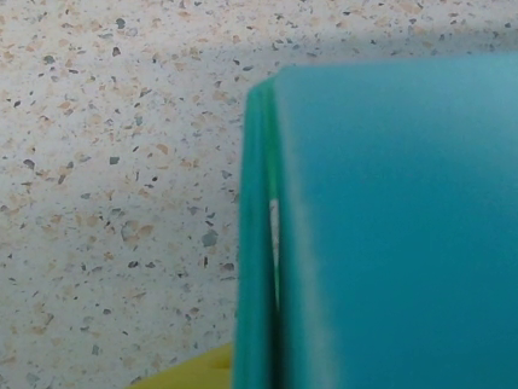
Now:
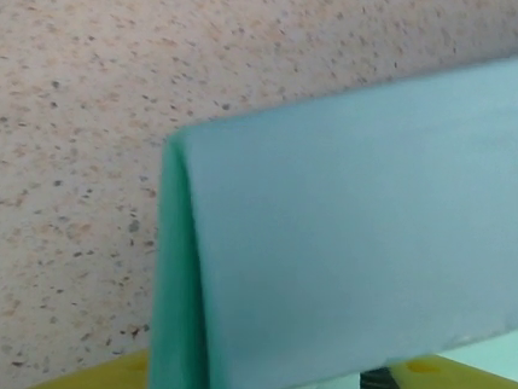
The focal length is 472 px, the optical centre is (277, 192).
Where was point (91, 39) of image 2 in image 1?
out of view
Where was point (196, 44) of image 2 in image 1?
[307, 0]
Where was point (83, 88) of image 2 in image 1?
[156, 35]
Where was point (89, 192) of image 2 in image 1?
[155, 181]
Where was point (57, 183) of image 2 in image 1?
[113, 160]
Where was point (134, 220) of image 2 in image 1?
[211, 230]
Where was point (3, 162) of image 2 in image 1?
[44, 118]
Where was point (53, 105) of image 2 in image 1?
[116, 51]
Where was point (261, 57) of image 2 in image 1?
[390, 34]
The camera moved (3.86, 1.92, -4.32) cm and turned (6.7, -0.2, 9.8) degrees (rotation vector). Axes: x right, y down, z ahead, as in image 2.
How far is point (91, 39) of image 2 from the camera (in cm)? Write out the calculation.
In image 1: out of view, so can't triangulate
Depth ~ 22.2 cm
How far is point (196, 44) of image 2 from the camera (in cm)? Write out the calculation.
In image 1: (307, 0)
Lens distortion: small
With the camera's turn undone = (307, 0) rotated by (-6.7, 0.2, -9.8) degrees = (280, 59)
Parallax in x = 280 - 196 = 84 px
Pixels from centre = 280 - 277 = 3 px
Depth = (focal length * move right - pixels from centre * move ahead) / parallax = (472 * 3.86 - 3 * (-4.32)) / 84 = (1821.92 - (-12.96)) / 84 = 1834.88 / 84 = 21.8 cm
